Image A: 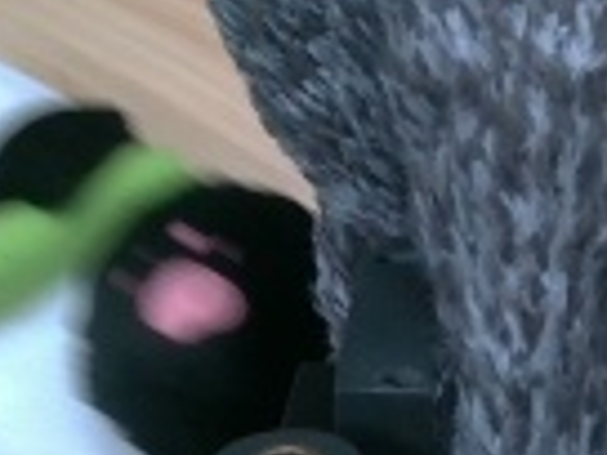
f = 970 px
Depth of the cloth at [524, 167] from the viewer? 8 cm
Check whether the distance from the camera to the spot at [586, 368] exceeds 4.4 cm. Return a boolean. True
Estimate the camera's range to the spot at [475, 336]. 8 cm
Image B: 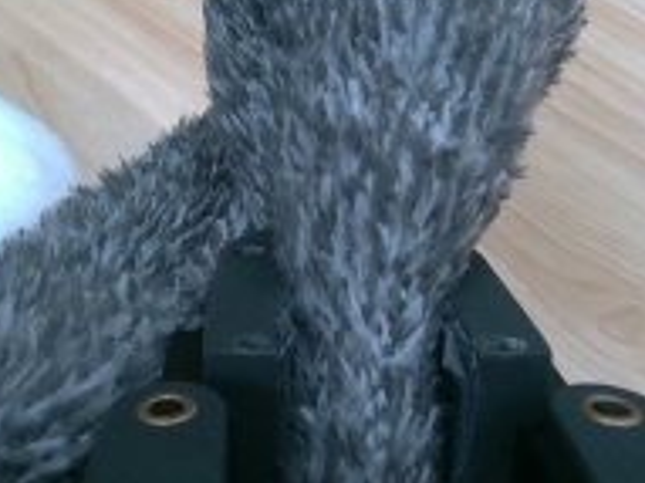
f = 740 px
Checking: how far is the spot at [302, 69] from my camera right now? 10 cm
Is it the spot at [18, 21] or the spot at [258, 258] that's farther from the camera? The spot at [18, 21]
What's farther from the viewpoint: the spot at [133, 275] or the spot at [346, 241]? The spot at [133, 275]
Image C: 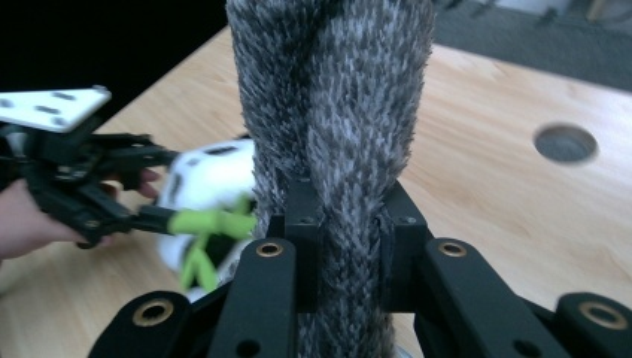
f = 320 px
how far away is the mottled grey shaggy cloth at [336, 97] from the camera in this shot 8 cm
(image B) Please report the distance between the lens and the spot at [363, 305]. 9 cm
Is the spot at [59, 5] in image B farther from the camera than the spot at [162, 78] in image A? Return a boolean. False
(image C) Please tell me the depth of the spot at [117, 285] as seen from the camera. 34 cm
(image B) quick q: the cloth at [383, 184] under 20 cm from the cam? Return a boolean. True
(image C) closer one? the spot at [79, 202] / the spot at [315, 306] The spot at [315, 306]
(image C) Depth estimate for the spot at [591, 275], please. 24 cm
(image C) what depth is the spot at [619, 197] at 27 cm
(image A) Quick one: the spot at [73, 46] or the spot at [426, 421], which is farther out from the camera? The spot at [73, 46]
